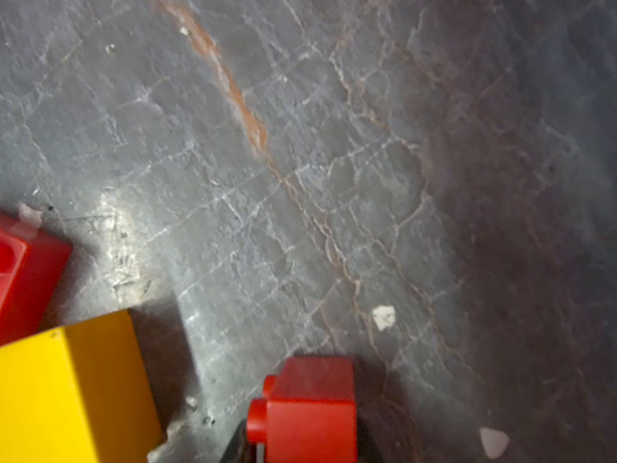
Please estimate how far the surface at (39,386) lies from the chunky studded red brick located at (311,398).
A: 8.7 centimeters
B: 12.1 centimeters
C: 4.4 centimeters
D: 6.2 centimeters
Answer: D
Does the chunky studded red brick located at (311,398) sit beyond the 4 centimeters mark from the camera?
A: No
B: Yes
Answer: B
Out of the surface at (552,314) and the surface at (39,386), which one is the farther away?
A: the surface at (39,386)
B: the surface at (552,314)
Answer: B
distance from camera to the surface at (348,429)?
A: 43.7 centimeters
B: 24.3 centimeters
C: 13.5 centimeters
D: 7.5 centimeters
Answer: D
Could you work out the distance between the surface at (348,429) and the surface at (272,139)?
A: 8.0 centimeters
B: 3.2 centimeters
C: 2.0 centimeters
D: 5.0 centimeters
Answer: A
